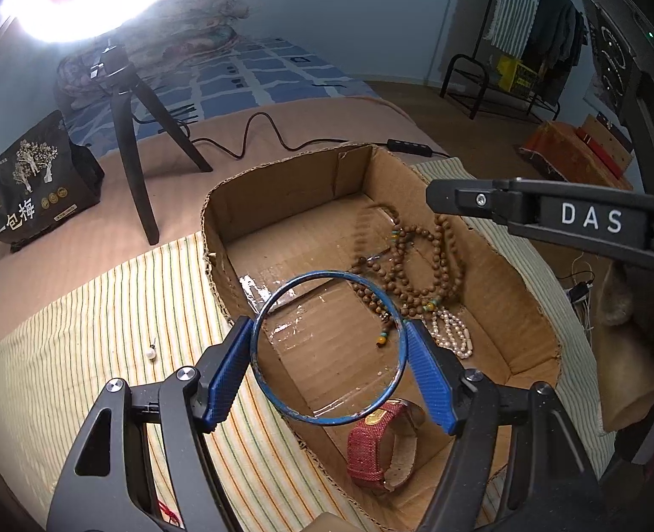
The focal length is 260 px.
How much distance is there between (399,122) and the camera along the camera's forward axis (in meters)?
0.413

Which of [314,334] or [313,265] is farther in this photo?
[313,265]

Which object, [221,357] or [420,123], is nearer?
[221,357]

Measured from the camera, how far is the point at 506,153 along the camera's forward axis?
111.8 centimetres

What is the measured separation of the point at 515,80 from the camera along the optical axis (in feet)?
3.830

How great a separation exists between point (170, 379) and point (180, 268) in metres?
0.168

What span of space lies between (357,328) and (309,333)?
3.6 cm

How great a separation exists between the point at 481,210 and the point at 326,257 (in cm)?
14.0

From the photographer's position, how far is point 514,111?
66.89 inches

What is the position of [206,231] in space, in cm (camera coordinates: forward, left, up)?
(16.0, 8.0, 2.2)

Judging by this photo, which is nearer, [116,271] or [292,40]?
[116,271]

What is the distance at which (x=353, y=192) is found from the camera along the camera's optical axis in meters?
0.267

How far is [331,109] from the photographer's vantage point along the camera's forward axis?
1.329ft

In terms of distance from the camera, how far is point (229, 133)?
1.115ft

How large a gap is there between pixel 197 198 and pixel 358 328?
0.223 meters

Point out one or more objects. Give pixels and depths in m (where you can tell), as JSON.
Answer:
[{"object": "cardboard box", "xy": [284, 189], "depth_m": 0.221}, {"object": "blue bangle", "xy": [329, 347]}]

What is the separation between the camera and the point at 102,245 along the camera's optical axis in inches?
8.58

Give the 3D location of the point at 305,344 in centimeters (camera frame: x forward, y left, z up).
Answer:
(18.5, 1.6, -5.7)
